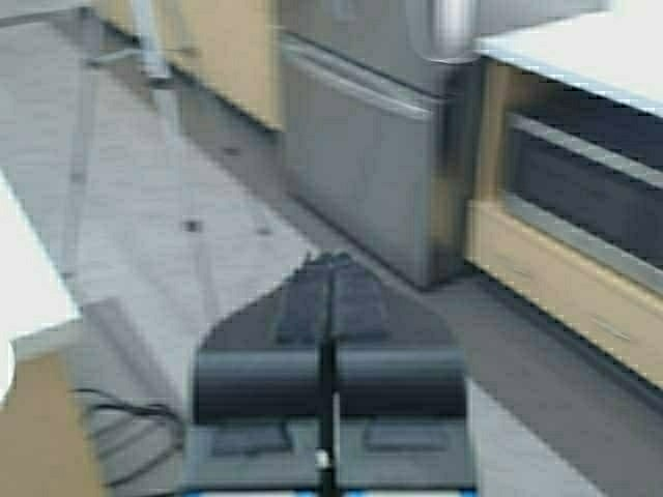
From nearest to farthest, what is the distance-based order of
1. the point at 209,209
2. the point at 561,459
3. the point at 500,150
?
the point at 561,459, the point at 500,150, the point at 209,209

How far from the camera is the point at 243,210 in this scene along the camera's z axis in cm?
240.2

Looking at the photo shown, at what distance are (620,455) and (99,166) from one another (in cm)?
214.3

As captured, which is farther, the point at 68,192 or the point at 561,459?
the point at 68,192

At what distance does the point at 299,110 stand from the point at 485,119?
0.68 meters

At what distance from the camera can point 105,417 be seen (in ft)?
5.04

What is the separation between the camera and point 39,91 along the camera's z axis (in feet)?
10.83

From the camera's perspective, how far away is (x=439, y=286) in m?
2.13

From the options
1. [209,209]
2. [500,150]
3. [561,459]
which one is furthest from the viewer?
[209,209]

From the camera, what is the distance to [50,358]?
754 millimetres

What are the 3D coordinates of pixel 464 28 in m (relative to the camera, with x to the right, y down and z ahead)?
(0.272, -0.537, 1.734)

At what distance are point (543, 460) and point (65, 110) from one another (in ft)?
8.62

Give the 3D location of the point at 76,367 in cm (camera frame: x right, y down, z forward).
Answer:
(-71.5, 33.6, 167.1)

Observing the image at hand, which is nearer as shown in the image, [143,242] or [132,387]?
[132,387]

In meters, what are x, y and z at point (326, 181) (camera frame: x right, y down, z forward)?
(-0.117, -0.182, 2.329)

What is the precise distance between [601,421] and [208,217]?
1.44m

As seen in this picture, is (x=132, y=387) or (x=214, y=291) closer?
(x=132, y=387)

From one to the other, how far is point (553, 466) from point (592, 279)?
20.81 inches

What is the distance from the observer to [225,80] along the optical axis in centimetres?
290.3

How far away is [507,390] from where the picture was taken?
5.798 feet

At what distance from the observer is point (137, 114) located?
3.10m

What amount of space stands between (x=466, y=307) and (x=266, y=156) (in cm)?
116.5

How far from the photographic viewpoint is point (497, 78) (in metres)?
1.84
